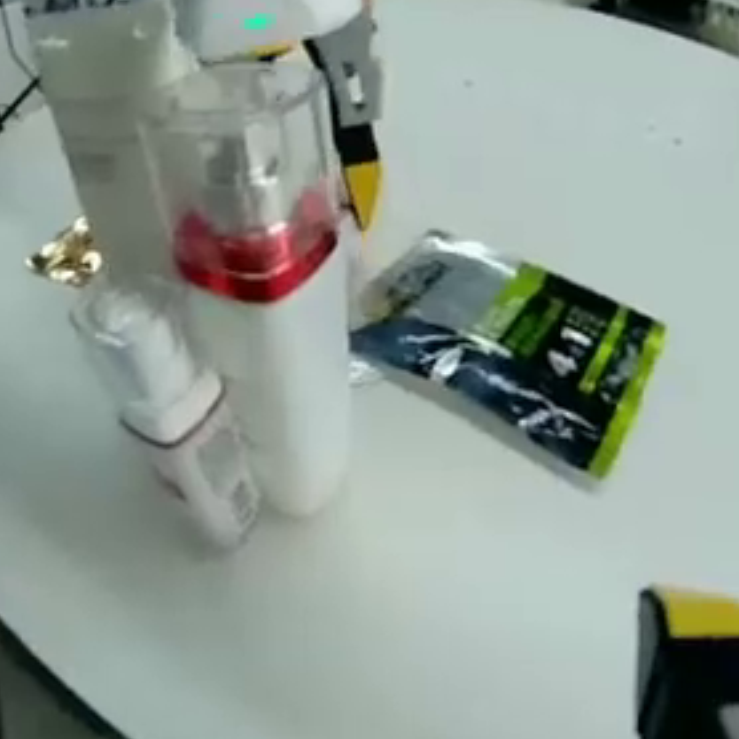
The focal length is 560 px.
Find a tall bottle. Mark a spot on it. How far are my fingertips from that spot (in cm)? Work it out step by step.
Where the fingertips would meet: at (361, 581), depth: about 12.8 cm
Tall bottle: at (240, 144), depth: about 11.7 cm
Forward = object depth - fingertip depth = 11.7 - 12.8 = -1.1 cm
Right of the fingertips: about -2.8 cm
Down from the fingertips: about -10.2 cm
Total distance = sqrt(forward^2 + right^2 + down^2) = sqrt((-1.1)^2 + (-2.8)^2 + (-10.2)^2) = 10.6 cm
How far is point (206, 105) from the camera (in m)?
0.12
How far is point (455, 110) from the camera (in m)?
0.47
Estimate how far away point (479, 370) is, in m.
0.26
